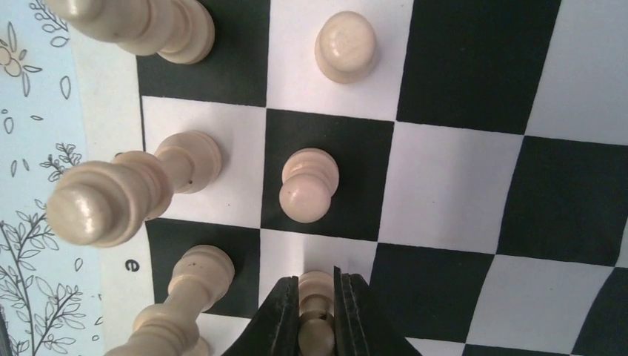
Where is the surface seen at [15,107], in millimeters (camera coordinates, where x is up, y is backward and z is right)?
(22, -96, -91)

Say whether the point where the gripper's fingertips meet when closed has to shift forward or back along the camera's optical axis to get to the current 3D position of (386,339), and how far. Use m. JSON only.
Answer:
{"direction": "back", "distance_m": 0.038}

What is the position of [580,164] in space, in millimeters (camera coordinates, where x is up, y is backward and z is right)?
(5, -91, 77)

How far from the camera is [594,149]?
3.54 inches

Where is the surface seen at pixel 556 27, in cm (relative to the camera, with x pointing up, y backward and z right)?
(4.0, -8.1, 6.2)

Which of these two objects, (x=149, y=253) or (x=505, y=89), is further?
(x=149, y=253)

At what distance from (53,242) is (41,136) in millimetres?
37

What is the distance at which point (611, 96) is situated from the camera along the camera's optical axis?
0.086 m

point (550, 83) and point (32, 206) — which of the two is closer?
point (550, 83)

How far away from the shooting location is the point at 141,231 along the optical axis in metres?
0.104

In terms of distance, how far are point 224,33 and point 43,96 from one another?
5.9 cm

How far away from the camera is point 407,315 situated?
4.29 inches

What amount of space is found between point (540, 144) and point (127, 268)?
0.137 m

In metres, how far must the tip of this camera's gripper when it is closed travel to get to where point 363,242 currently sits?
0.020

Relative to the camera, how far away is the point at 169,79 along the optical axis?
0.090 metres

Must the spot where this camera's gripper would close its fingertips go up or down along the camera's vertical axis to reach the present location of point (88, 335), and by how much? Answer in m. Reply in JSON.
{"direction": "down", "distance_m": 0.025}

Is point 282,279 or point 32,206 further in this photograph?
point 32,206

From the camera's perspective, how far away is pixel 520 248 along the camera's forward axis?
3.91 inches

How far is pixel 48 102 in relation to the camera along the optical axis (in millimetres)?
95

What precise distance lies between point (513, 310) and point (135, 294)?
13.2cm

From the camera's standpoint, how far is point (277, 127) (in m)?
0.092

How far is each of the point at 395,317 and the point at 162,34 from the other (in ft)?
0.350

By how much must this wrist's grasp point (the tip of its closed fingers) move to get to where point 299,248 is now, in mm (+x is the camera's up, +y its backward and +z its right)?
(12, -8, -7)

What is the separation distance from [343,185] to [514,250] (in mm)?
58

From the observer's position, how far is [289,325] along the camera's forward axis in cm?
6.4
